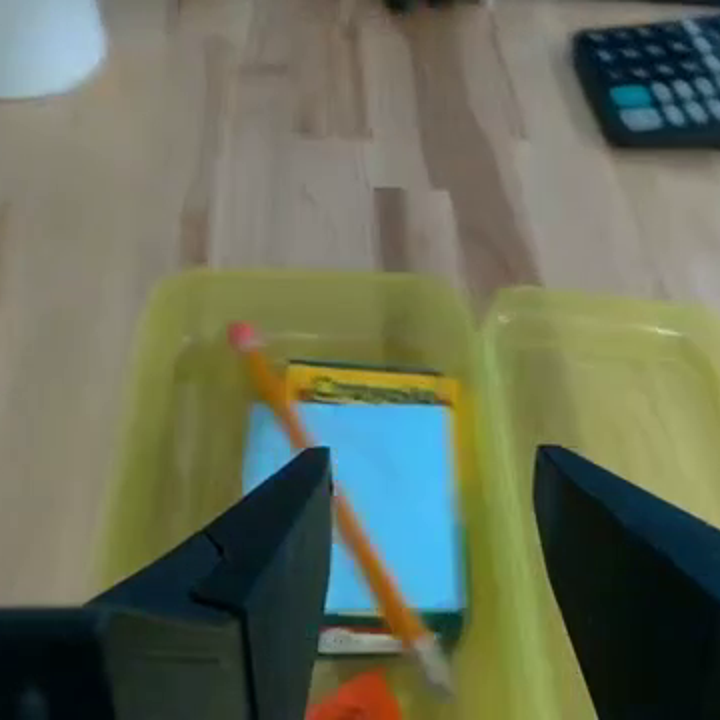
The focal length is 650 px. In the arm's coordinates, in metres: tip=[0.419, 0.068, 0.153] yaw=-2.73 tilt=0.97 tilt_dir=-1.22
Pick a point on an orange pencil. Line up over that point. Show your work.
Orange pencil: pixel (363, 551)
Where the gripper would land: (374, 648)
Offset right in the image: about -0.006 m
Offset up in the image: about 0.029 m
Image right, in the arm's axes = (cos(yaw), sin(yaw)) = (cos(-2.73), sin(-2.73)) = (-0.916, -0.400)
Image up, in the arm's axes = (-sin(yaw), cos(yaw)) = (0.400, -0.916)
Move = offset right * image right + offset up * image up = -0.006 * (-0.916, -0.400) + 0.029 * (0.400, -0.916) = (0.017, -0.024) m
Goal = tip + move = (0.419, 0.068) + (0.017, -0.024) = (0.436, 0.044) m
Length of the move = sqrt(0.017^2 + (-0.024)^2) = 0.029 m
Lined up before the move (within 0.02 m)? 0.029 >= 0.02, so no
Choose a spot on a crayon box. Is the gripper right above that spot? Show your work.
Crayon box: pixel (367, 387)
Where the gripper would land: (374, 648)
Offset right in the image: about -0.005 m
Offset up in the image: about 0.097 m
Image right, in the arm's axes = (cos(yaw), sin(yaw)) = (cos(-2.73), sin(-2.73)) = (-0.916, -0.400)
Image up, in the arm's axes = (-sin(yaw), cos(yaw)) = (0.400, -0.916)
Move = offset right * image right + offset up * image up = -0.005 * (-0.916, -0.400) + 0.097 * (0.400, -0.916) = (0.043, -0.087) m
Goal = tip + move = (0.419, 0.068) + (0.043, -0.087) = (0.462, -0.019) m
Length of the move = sqrt(0.043^2 + (-0.087)^2) = 0.097 m
Lined up (within 0.02 m)? 0.097 >= 0.02, so no
